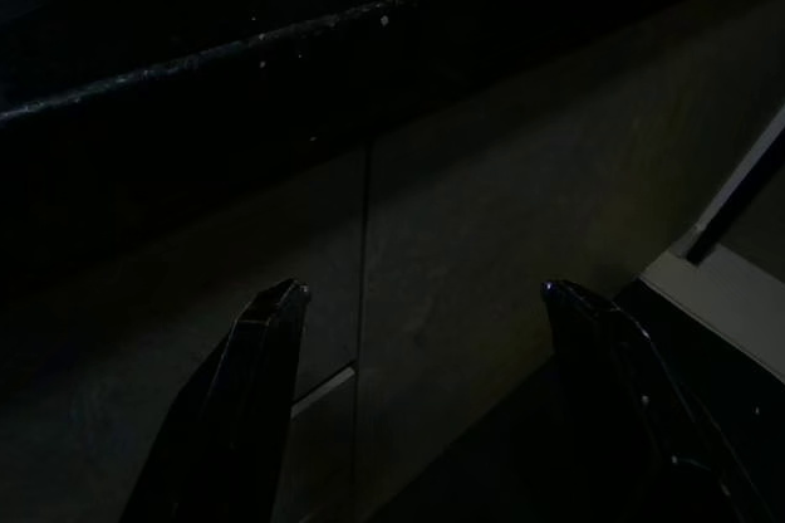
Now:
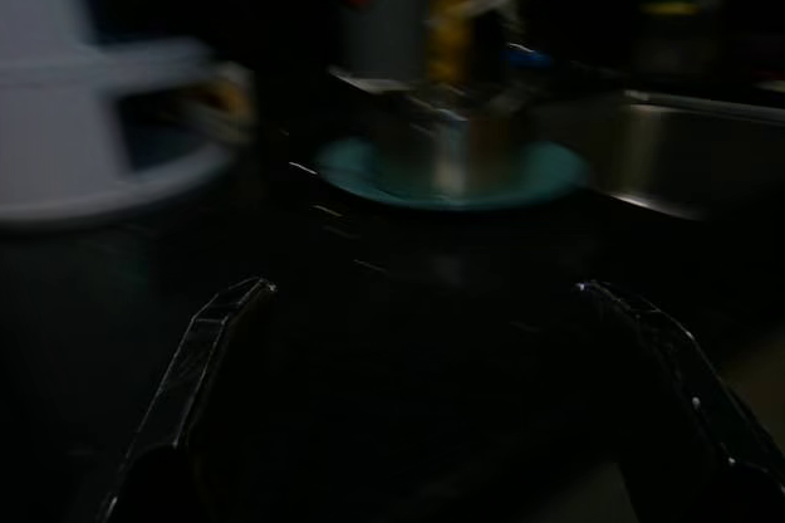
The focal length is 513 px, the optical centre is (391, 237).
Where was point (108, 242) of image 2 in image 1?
out of view
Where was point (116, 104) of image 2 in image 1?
out of view
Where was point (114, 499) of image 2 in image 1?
on the gripper
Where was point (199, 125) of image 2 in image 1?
out of view
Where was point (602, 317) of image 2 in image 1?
on the gripper
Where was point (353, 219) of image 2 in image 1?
out of view
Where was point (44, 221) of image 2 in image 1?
out of view
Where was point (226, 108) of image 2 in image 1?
out of view
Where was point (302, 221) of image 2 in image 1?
out of view
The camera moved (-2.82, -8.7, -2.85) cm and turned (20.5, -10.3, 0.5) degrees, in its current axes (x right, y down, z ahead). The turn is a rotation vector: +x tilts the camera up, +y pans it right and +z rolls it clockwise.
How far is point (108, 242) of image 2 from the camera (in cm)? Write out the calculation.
Same point in image 1: out of view, so can't triangulate
Depth by eye ≈ 34.4 cm
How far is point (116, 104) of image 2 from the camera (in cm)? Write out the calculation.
Same point in image 1: out of view, so can't triangulate
Depth by eye ≈ 38.0 cm
